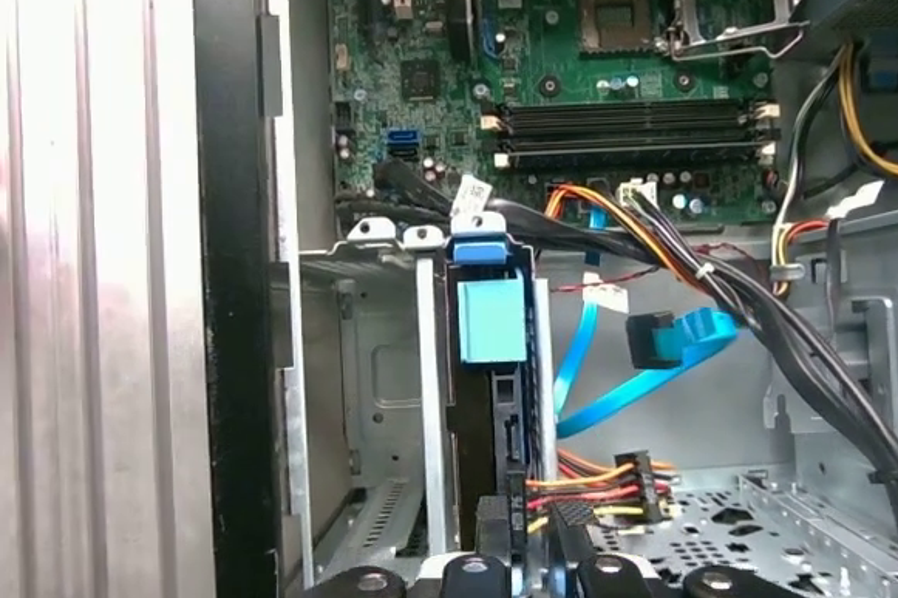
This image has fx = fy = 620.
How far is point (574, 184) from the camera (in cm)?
32.0
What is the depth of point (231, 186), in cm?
17.9
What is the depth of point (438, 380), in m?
0.20
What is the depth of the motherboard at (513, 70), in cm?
34.5
